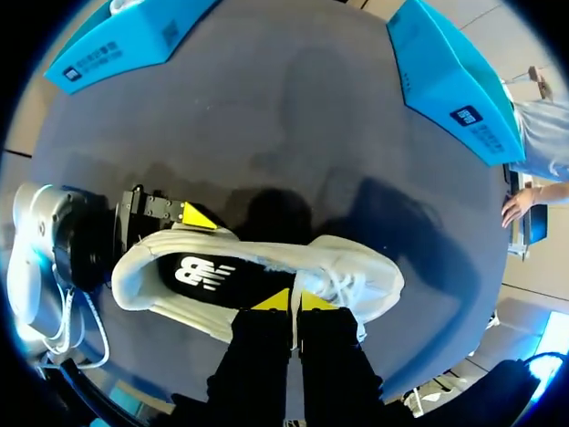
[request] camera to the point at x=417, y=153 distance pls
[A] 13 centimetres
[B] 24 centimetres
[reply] [B] 24 centimetres
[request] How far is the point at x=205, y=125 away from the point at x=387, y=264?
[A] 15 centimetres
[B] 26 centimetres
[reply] [B] 26 centimetres
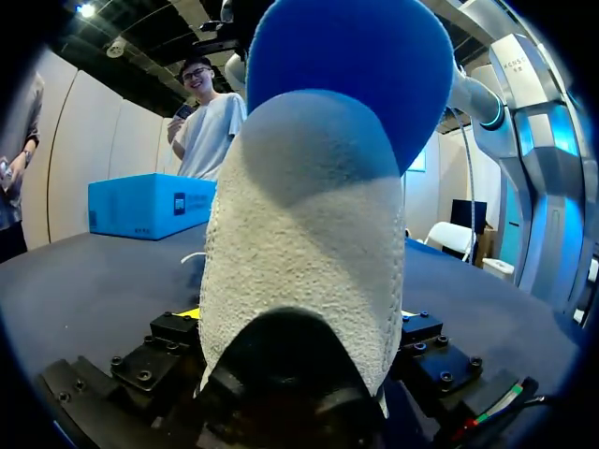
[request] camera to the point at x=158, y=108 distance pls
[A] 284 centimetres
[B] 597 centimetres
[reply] [A] 284 centimetres
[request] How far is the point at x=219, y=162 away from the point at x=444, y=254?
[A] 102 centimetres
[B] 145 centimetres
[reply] [A] 102 centimetres
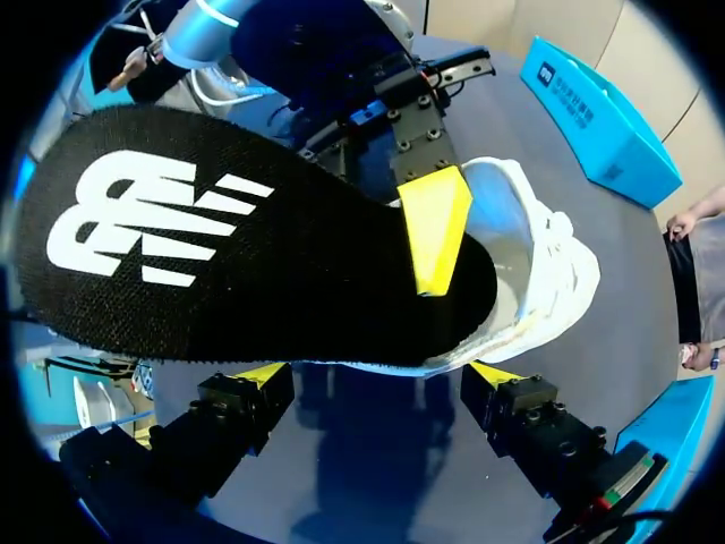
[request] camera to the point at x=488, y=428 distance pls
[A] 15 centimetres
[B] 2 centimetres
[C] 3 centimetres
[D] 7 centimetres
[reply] [D] 7 centimetres
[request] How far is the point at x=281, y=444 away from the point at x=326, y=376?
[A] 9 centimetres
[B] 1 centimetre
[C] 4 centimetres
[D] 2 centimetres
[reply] [A] 9 centimetres
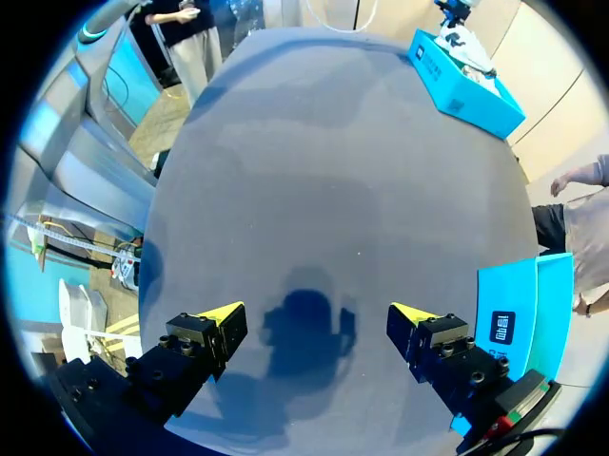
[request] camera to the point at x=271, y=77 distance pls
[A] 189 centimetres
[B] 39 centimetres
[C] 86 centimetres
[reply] [B] 39 centimetres
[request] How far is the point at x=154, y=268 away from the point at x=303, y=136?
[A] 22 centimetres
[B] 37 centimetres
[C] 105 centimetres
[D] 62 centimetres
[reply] [B] 37 centimetres
